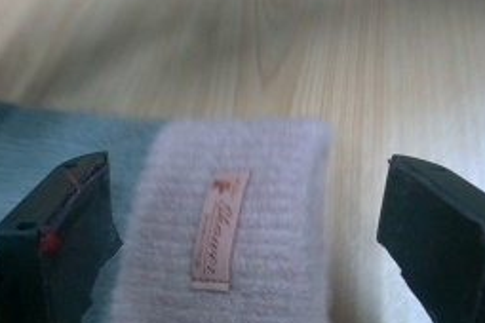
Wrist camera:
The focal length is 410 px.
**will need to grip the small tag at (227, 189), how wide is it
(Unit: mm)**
12 mm

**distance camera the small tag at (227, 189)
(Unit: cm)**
14.9 cm

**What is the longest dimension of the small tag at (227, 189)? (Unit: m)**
0.043 m

